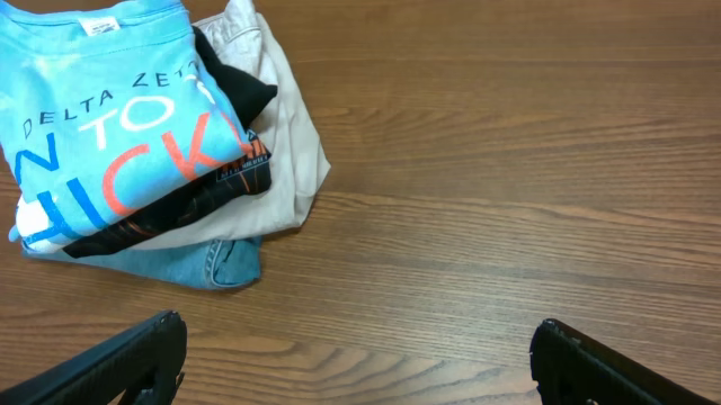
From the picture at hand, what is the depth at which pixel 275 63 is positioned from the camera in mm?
425

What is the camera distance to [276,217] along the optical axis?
0.357 m

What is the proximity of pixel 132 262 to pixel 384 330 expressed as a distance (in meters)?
0.254

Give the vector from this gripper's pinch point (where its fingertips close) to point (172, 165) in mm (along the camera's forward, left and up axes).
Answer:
(157, 130, 60)

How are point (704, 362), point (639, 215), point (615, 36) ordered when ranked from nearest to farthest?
1. point (704, 362)
2. point (639, 215)
3. point (615, 36)

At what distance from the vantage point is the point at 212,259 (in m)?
0.346

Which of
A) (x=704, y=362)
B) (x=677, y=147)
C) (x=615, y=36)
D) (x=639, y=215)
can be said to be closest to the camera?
(x=704, y=362)

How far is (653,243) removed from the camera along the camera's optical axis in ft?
1.142

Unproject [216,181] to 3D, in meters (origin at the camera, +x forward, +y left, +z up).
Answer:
(0.323, 0.128, 0.020)

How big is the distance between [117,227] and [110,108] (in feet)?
0.327

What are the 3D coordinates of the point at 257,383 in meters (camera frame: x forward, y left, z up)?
(0.324, 0.093, -0.160)

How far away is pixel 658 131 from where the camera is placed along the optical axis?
0.404 meters

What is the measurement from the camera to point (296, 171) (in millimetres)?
385

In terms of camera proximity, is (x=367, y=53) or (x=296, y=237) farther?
(x=367, y=53)

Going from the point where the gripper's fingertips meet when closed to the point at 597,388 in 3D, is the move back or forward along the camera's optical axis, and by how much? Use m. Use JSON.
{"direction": "back", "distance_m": 0.024}

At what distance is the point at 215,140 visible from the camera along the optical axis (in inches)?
10.16

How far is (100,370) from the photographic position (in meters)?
0.065

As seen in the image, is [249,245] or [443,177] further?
[443,177]

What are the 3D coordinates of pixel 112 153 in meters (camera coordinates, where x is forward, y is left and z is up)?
(0.250, 0.172, 0.035)

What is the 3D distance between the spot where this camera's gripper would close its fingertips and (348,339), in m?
0.256

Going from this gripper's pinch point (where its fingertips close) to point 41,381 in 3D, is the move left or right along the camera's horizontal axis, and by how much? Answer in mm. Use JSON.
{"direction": "left", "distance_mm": 51}

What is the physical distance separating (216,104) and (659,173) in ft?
1.436

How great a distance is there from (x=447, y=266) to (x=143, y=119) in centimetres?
28.6

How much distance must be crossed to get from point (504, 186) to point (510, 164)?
2.9cm

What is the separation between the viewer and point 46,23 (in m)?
0.307

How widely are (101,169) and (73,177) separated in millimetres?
20

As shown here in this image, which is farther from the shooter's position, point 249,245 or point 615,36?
point 615,36
